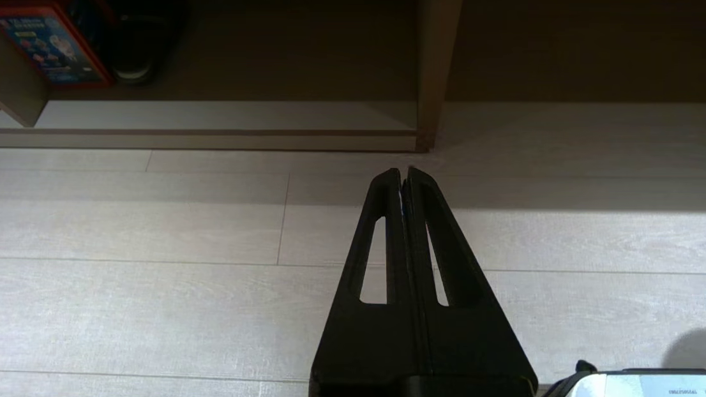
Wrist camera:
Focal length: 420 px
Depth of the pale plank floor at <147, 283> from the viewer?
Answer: Estimated at 78.2 cm.
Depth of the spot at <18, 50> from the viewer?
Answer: Estimated at 81.6 cm.
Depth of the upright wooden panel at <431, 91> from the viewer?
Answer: Estimated at 70.6 cm.
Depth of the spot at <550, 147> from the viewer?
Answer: Estimated at 85.4 cm.
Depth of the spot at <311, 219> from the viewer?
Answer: Estimated at 81.8 cm.
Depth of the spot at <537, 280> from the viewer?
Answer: Estimated at 73.3 cm.
